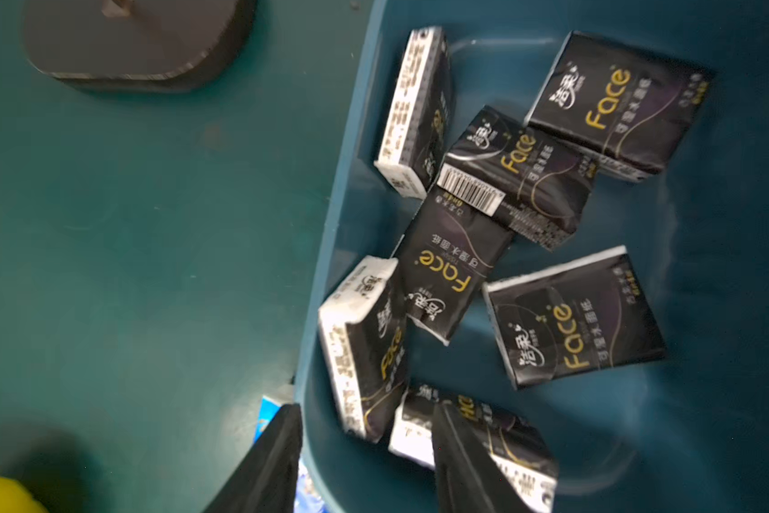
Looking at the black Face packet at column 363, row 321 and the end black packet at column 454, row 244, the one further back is the end black packet.
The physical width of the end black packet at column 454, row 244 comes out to 0.042 m.
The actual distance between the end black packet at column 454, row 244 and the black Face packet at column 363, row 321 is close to 0.062 m.
